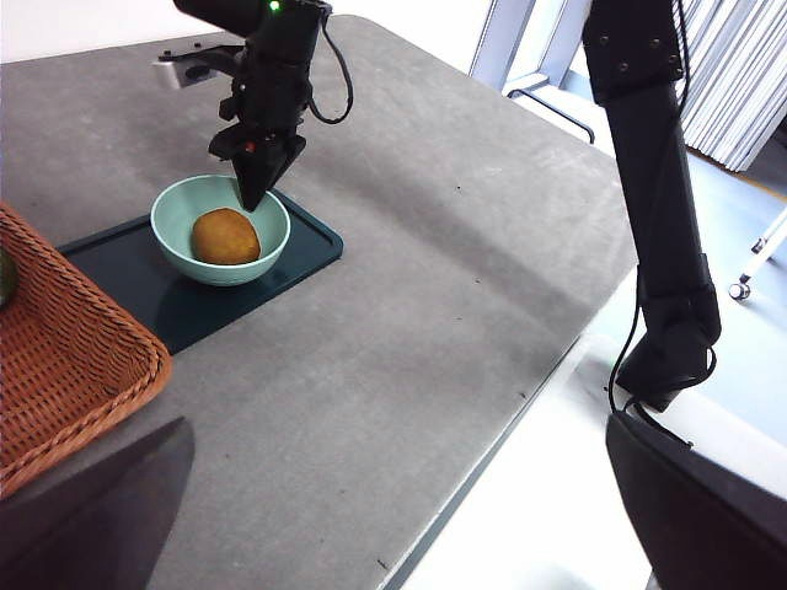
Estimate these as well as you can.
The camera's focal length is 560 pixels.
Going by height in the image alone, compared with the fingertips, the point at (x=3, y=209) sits higher.
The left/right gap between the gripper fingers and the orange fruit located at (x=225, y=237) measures 16.7 centimetres to the left.
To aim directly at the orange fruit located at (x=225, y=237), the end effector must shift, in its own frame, down.
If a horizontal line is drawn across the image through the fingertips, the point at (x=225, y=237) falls above it.
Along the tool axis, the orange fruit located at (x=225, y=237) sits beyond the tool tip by 40.5 centimetres.
